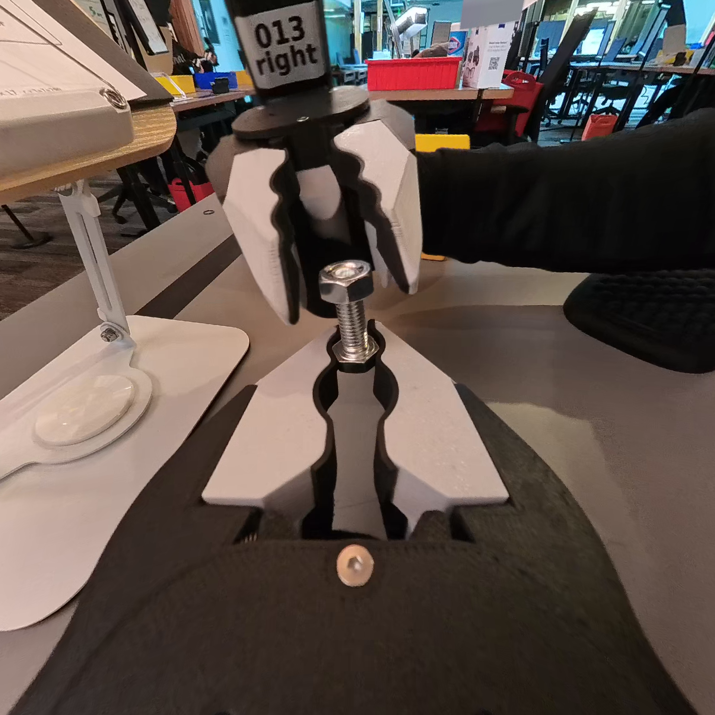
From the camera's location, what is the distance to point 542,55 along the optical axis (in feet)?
13.741

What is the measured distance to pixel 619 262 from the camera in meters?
0.243

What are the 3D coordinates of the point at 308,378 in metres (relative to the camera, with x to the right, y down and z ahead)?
(-0.016, 0.007, 0.097)

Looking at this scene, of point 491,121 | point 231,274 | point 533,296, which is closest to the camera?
point 533,296

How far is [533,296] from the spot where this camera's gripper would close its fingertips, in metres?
0.265

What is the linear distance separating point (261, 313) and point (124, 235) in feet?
8.688

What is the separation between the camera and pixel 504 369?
0.254 m

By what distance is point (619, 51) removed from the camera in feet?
13.158

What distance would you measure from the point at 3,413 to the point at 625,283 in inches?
21.97

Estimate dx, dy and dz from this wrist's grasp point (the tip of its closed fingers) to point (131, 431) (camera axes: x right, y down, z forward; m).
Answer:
(-0.163, 0.069, 0.065)

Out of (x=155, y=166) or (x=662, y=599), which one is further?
(x=155, y=166)

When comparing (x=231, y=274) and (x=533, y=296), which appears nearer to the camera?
(x=533, y=296)

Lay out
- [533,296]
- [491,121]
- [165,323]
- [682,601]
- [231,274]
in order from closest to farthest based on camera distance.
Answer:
[682,601], [165,323], [533,296], [231,274], [491,121]

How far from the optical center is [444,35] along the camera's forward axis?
3.667 meters

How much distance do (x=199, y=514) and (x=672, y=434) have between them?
0.291 meters

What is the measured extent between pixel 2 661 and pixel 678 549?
33.6 centimetres

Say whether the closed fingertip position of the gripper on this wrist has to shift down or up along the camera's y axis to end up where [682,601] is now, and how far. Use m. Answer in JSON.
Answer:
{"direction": "down", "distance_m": 0.133}

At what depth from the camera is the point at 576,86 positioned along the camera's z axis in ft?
13.991

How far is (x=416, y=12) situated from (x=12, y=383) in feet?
12.582

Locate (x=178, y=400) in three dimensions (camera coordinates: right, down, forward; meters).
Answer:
(-0.141, 0.034, 0.235)

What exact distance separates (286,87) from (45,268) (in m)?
2.634

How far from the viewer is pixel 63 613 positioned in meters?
0.148

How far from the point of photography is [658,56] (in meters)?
2.897

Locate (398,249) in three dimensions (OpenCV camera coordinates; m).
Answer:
(0.012, -0.033, 0.091)

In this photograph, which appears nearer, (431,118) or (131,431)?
(131,431)

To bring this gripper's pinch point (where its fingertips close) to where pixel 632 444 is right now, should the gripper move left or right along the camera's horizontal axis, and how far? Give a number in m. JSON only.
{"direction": "right", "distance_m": 0.186}

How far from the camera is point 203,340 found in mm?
285
